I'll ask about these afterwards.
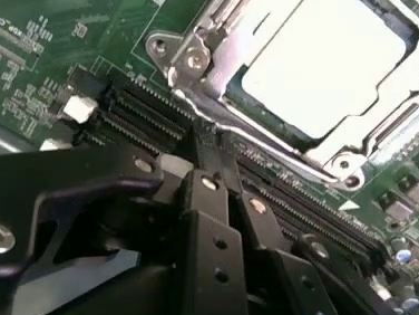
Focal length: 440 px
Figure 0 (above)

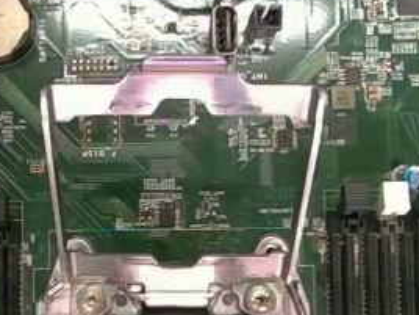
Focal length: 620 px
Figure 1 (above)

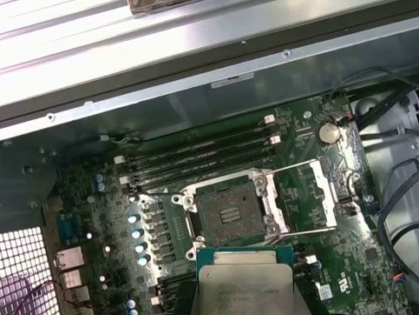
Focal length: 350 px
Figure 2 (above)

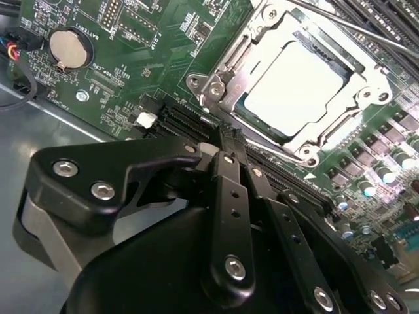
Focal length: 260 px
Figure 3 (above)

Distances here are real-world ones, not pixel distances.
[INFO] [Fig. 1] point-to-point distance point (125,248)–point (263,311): 4.2 cm
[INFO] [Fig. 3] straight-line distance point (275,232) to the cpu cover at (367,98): 10.4 cm
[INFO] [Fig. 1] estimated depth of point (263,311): 17.0 cm
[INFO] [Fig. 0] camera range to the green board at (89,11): 14.9 cm
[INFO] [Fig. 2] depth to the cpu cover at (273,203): 32.3 cm
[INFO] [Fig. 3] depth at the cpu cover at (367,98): 14.3 cm
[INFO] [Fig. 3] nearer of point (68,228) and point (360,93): point (68,228)
